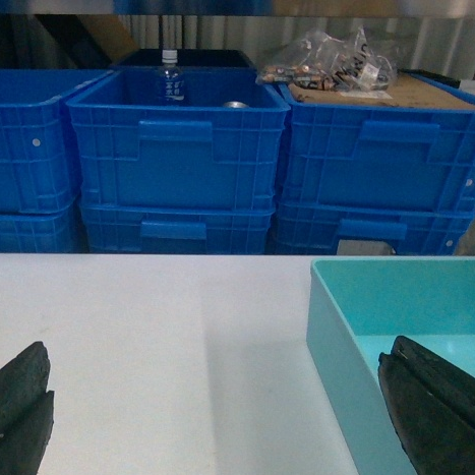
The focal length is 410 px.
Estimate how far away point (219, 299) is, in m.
0.54
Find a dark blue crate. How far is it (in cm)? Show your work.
Position in the image: (117, 229)
Endpoints: (87, 228), (267, 233)
Size in the image = sqrt((267 - 87)**2 + (233 - 228)**2) = 180 px
Actual size ~ 29.3 cm
Depth = focal length * actual size / size in the image = 410 * 29.3 / 180 = 66.7 cm
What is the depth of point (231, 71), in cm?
92.0
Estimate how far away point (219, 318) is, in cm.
50.2
